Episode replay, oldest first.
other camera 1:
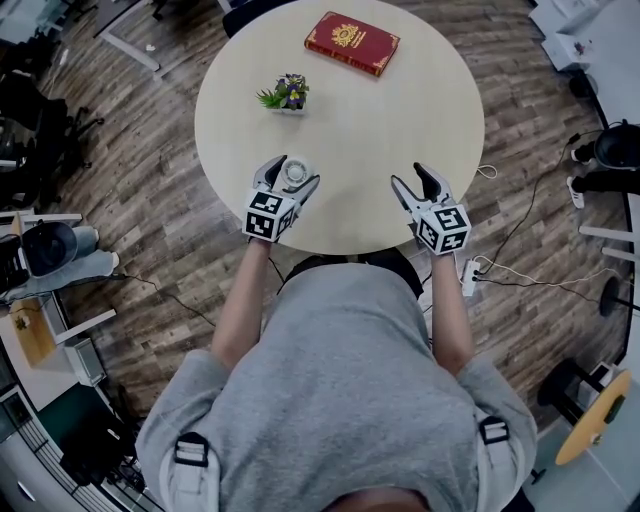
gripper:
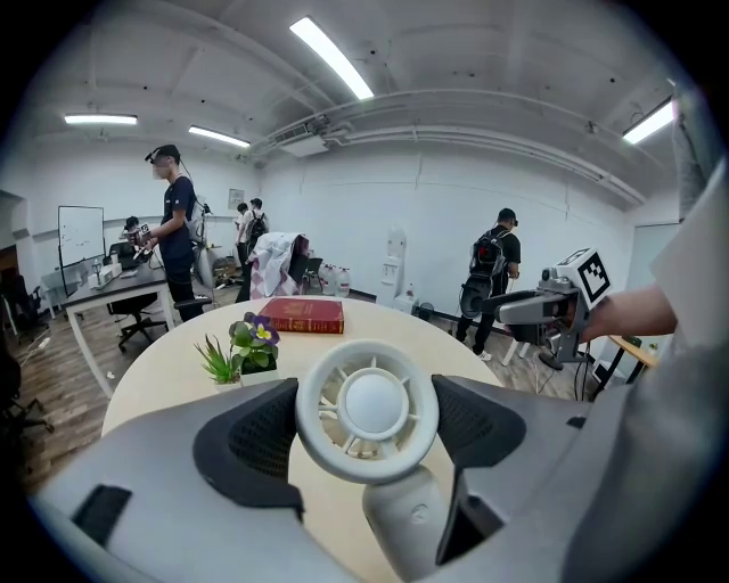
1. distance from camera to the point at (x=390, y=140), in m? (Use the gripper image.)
2.47 m
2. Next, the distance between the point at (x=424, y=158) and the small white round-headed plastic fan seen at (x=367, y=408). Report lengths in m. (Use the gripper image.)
3.38 m
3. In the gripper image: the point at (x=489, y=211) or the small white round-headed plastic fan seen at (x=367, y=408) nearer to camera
The small white round-headed plastic fan seen at (x=367, y=408)
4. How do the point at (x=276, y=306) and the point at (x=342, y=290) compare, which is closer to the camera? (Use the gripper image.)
The point at (x=276, y=306)
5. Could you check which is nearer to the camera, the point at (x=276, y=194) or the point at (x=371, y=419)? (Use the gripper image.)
The point at (x=371, y=419)
